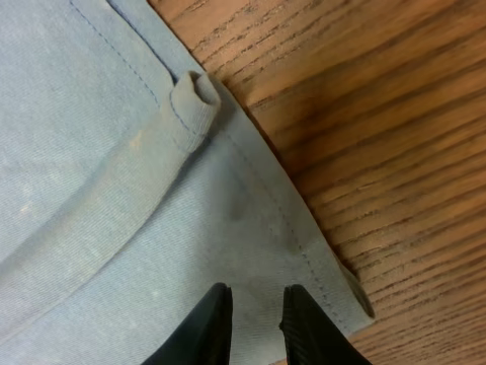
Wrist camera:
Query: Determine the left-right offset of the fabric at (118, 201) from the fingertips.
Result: 5.0 cm to the left
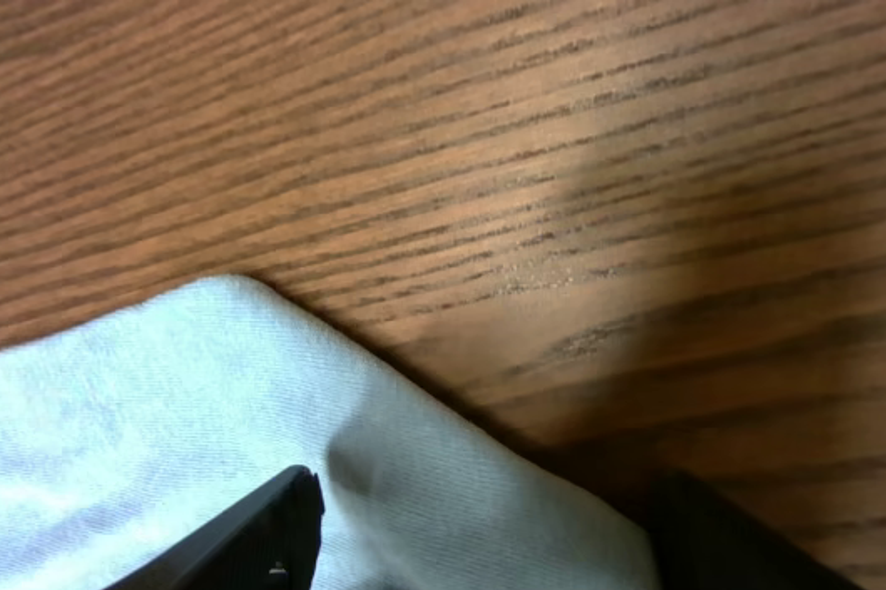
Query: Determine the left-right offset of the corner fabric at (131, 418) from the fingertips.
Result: 8.3 cm to the left
